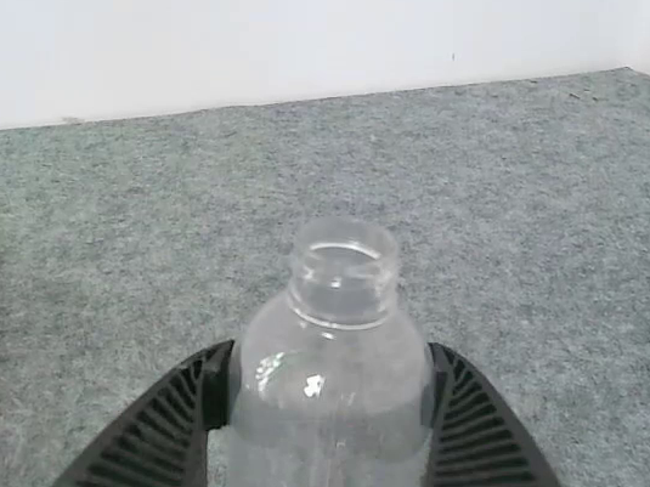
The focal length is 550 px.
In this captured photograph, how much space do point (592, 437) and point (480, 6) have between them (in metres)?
0.339

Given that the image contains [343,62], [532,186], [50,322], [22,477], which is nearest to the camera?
[22,477]

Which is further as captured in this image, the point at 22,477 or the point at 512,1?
the point at 512,1

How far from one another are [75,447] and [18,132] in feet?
0.887

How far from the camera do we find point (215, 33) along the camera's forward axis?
416 mm

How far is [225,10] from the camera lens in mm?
407

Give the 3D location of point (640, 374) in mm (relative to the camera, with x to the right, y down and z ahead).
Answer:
(161, 67, 281)

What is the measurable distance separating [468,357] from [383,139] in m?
0.195

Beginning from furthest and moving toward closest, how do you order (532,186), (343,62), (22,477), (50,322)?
(343,62) → (532,186) → (50,322) → (22,477)

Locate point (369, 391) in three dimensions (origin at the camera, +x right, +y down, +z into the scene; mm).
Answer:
(10, 32, 117)

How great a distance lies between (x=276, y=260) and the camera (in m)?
0.329

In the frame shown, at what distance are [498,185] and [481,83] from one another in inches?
5.31

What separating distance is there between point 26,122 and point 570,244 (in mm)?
400

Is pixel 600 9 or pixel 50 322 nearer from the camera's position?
pixel 50 322

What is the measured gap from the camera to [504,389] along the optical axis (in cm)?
27.3

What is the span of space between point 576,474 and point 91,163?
1.150 feet

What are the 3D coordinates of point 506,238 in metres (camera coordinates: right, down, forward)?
(0.114, -0.003, 0.346)

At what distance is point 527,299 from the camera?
0.313 metres

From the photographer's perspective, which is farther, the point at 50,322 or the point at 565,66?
the point at 565,66

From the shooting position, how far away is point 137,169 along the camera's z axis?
384 millimetres

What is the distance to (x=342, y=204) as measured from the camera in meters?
0.365

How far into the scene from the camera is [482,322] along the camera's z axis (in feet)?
0.990

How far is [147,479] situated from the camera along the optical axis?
85 millimetres
